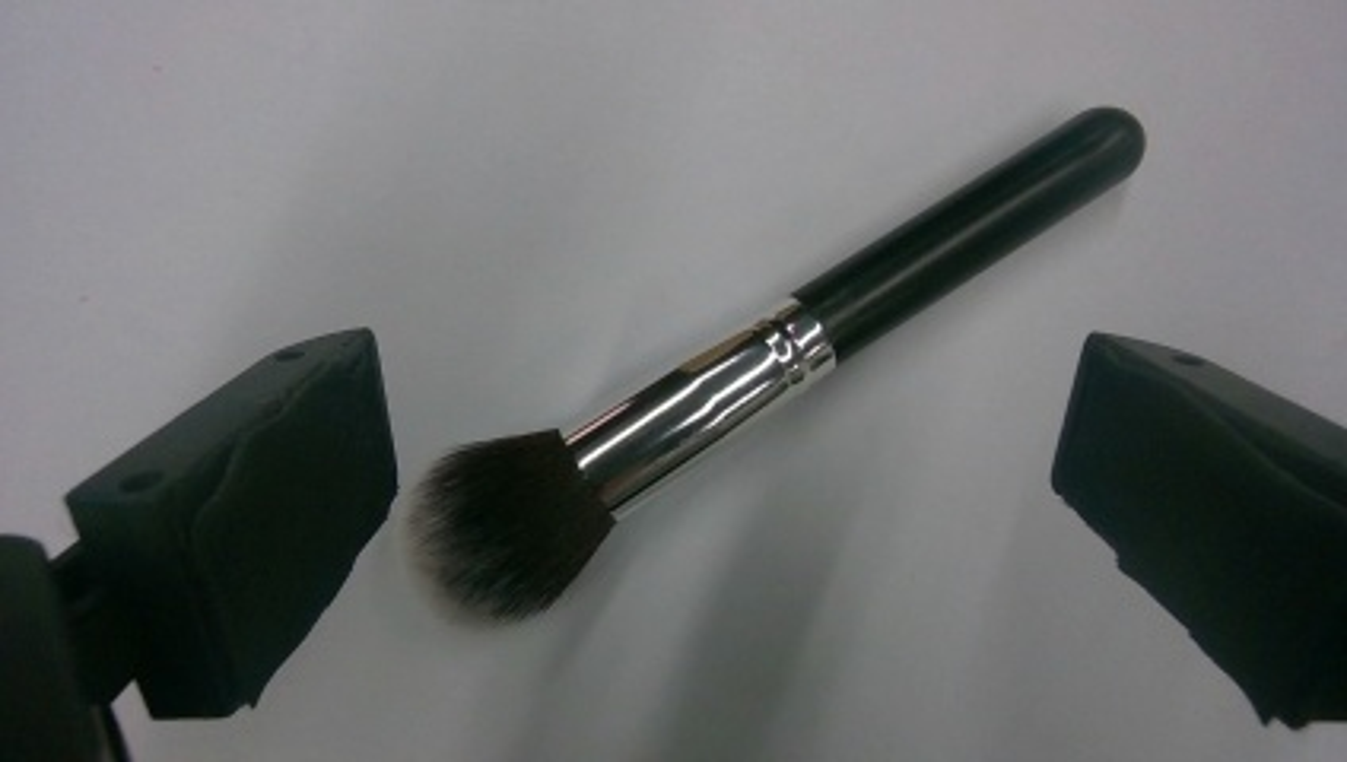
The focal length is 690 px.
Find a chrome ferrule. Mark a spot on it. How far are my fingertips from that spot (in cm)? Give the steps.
Where the fingertips would meet: at (735, 393), depth ≈ 11.2 cm
Chrome ferrule: at (633, 446), depth ≈ 12.5 cm
Forward = object depth − fingertip depth = 12.5 − 11.2 = 1.3 cm
Right of the fingertips ≈ -1.7 cm
Down from the fingertips ≈ 1.0 cm
Straight-line distance = √(forward² + right² + down²) = √(1.3² + (-1.7)² + 1.0²) = 2.4 cm
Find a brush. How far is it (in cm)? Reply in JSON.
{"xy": [525, 496], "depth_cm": 12.0}
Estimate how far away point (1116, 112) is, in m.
0.137
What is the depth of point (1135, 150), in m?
0.137
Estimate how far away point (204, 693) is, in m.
0.055
